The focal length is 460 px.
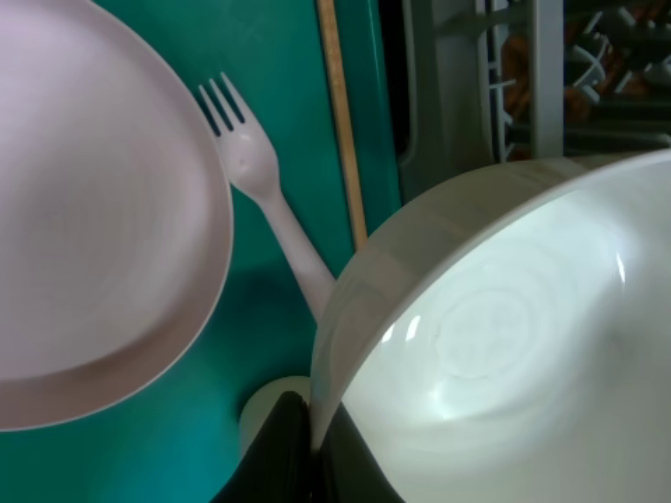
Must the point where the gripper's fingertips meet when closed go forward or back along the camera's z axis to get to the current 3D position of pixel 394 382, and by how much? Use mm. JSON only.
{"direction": "forward", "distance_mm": 43}

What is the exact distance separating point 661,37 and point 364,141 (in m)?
0.156

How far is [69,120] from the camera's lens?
0.179 m

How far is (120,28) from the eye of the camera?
0.527 feet

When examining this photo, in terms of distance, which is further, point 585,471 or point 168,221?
point 168,221

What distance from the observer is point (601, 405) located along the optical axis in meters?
0.138

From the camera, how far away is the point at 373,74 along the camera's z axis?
203 millimetres

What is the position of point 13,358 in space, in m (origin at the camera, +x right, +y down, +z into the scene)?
(-0.149, 0.049, 0.200)

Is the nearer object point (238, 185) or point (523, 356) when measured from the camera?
point (523, 356)

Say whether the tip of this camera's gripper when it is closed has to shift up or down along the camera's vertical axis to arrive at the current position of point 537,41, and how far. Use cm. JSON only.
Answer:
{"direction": "up", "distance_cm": 9.2}

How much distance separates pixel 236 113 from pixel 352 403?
0.439 ft

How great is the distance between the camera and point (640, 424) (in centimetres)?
13.1

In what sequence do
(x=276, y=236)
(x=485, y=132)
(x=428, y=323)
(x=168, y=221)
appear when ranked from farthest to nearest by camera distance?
(x=276, y=236), (x=168, y=221), (x=485, y=132), (x=428, y=323)

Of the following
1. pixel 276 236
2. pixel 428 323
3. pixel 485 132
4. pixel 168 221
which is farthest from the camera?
pixel 276 236

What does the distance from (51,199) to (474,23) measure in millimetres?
179

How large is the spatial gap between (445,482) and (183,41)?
0.192 m

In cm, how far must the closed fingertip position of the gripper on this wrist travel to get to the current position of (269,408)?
14.7

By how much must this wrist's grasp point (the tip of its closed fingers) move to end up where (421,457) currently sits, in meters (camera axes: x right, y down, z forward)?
(0.033, 0.030, 0.047)

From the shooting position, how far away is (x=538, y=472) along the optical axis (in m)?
0.139

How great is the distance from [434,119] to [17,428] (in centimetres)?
22.3

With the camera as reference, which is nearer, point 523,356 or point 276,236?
point 523,356

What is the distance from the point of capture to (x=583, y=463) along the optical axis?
0.136m

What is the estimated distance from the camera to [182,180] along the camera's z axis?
0.644ft

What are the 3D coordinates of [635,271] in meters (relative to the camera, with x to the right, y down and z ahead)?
(0.078, 0.005, 0.123)

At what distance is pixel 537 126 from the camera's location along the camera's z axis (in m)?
0.136

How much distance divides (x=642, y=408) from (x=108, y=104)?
21.3 cm

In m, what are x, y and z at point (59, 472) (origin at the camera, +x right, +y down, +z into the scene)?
(-0.146, 0.117, 0.230)
